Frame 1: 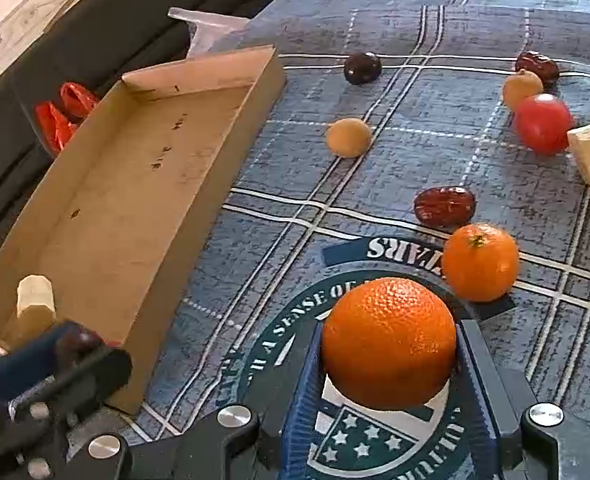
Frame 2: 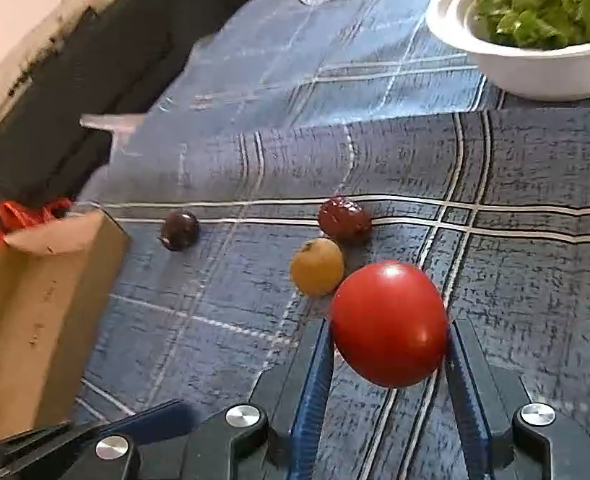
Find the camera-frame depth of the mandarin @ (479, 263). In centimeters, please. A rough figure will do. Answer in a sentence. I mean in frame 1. From the lens, the mandarin @ (479, 263) is about 17 cm away.
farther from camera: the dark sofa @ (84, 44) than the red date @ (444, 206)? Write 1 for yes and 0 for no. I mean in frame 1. 1
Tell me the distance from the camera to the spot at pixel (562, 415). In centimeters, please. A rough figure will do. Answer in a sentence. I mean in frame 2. The range from the camera to the spot at pixel (562, 415) is 7 cm.
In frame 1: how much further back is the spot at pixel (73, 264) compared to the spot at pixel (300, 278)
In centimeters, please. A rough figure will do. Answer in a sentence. The spot at pixel (73, 264) is more remote from the camera than the spot at pixel (300, 278) by 10 cm.
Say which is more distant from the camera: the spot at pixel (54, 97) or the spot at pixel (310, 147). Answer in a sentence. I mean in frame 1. Seen from the camera, of the spot at pixel (54, 97) and the spot at pixel (310, 147) the further one is the spot at pixel (54, 97).
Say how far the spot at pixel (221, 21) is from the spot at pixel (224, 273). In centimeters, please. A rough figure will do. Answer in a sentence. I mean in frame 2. Measured in 3D, the distance from the spot at pixel (221, 21) to the spot at pixel (224, 273) is 113 cm.
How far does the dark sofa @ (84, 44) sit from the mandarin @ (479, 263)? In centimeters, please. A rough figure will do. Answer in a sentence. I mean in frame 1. The distance from the mandarin @ (479, 263) to the dark sofa @ (84, 44) is 121 cm.
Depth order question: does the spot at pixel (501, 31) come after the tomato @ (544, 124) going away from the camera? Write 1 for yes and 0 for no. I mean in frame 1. 1
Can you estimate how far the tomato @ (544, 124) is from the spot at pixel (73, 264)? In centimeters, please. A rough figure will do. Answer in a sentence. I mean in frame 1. The straight-line distance between the spot at pixel (73, 264) and the tomato @ (544, 124) is 35 cm.
